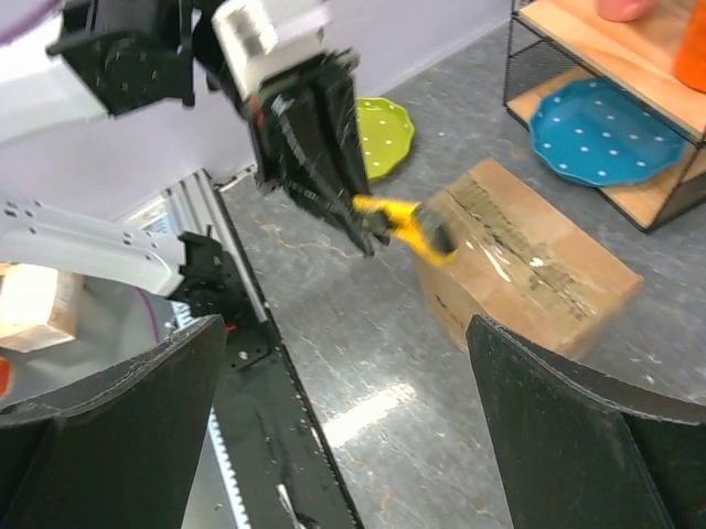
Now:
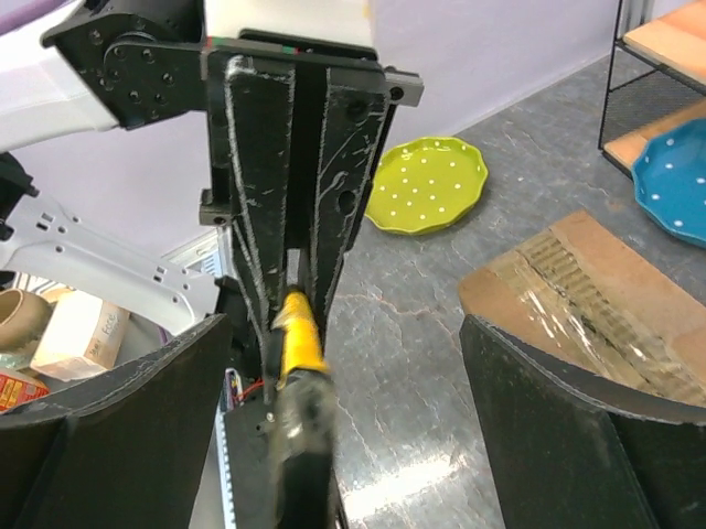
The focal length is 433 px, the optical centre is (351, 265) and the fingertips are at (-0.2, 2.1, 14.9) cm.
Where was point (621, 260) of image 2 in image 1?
[518, 194]
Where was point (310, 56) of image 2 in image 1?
[306, 75]
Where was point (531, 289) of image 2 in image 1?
[456, 217]
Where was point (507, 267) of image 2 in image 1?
[439, 203]
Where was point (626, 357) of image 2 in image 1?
[522, 259]
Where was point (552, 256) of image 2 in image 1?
[471, 193]
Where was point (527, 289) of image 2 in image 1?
[454, 218]
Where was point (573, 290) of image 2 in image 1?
[486, 216]
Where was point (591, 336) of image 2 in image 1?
[500, 247]
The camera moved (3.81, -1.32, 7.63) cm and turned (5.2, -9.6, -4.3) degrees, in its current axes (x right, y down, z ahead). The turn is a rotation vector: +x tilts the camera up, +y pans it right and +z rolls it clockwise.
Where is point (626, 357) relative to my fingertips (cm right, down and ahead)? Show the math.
In image 1: (522, 259)
Lens distortion: small
With the camera's turn undone = (522, 259) rotated by (-5.2, 9.6, 4.3) degrees = (612, 317)
Shift in y = 317 - 357 = -40 px
Pixels from centre = 317 - 265 = 52 px
Depth = (focal length * move down - pixels from centre * move ahead) / shift = (433 * (-1.32) - 52 * 7.63) / (-40) = (-571.56 - 396.76) / (-40) = -968.32 / (-40) = 24.2 cm
Right of the camera: about 15.6 cm
Down from the camera: about 5.2 cm
From the fingertips = (right, down, depth) - fingertips = (15.6, 5.2, 24.2) - (-0.2, 2.1, 14.9) = (15.8, 3.1, 9.3) cm
Between the fingers? no
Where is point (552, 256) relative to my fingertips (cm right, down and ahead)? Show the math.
In image 1: (471, 193)
Lens distortion: small
With the camera's turn undone = (471, 193) rotated by (-5.2, 9.6, 4.3) degrees = (556, 242)
Shift in y = 242 - 256 = -14 px
Pixels from centre = 242 - 265 = -23 px
Depth = (focal length * move down - pixels from centre * move ahead) / shift = (433 * (-1.32) - (-23) * 7.63) / (-14) = (-571.56 - (-175.49)) / (-14) = -396.07 / (-14) = 28.3 cm
Right of the camera = (x - centre x) * depth / focal length = (552 - 351) * 28.3 / 433 = 13.1 cm
Down from the camera = (y - centre y) * depth / focal length = (256 - 265) * 28.3 / 433 = -0.6 cm
From the fingertips = (right, down, depth) - fingertips = (13.1, -0.6, 28.3) - (-0.2, 2.1, 14.9) = (13.3, -2.7, 13.4) cm
Between the fingers? no
